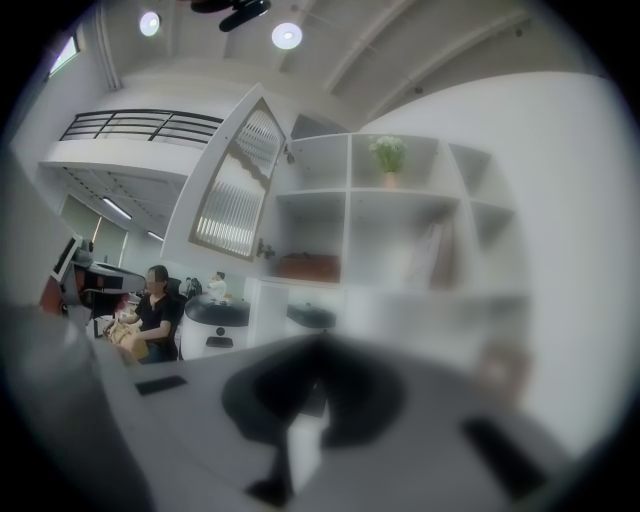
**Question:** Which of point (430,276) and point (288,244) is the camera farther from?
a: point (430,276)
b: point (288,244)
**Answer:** b

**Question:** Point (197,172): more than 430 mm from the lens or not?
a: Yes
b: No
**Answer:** b

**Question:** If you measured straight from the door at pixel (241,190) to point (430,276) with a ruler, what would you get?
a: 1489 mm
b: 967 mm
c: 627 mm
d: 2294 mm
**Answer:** c

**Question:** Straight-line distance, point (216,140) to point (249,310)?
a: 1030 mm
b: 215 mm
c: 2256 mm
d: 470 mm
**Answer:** a

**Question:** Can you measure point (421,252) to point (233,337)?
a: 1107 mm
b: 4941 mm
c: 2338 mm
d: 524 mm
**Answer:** a

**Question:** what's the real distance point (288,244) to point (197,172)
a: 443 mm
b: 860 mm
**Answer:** a

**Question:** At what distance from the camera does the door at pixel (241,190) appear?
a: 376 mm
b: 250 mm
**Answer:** a

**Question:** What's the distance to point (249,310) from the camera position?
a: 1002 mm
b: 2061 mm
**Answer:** a

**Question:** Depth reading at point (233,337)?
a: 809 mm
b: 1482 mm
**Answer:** a

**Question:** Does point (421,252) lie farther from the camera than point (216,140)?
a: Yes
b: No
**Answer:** a

